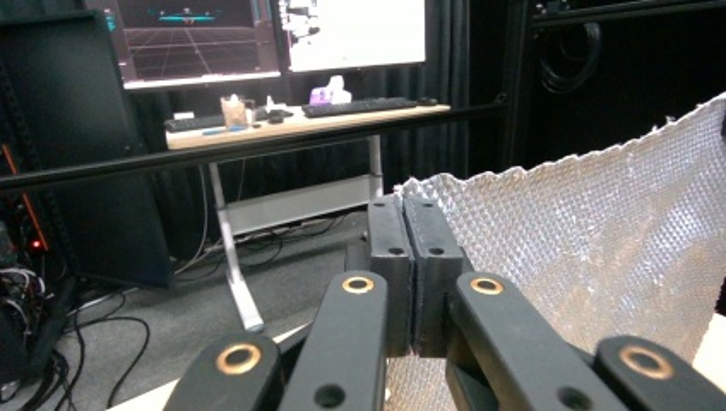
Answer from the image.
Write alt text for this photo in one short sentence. A black robot gripper holds a shiny, textured silvery sheet in a room with a computer desk behind it.
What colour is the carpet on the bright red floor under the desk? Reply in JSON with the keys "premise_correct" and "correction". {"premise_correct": false, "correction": "The floor under the desk is grey, not bright red."}
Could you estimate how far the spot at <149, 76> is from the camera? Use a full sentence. Judging by eye, the spot at <149, 76> is 1.26 m from the camera.
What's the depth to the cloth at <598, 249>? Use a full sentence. The cloth at <598, 249> lies at roughly 0.17 m from the camera.
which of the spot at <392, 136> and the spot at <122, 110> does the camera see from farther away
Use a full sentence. Ranking the spot at <392, 136> and the spot at <122, 110> by depth, the farther comes out as the spot at <392, 136>.
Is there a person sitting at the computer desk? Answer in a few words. No, nobody is there.
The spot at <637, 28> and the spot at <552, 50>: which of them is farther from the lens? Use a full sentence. Between the spot at <637, 28> and the spot at <552, 50>, the object deeper in the scene is the spot at <552, 50>.
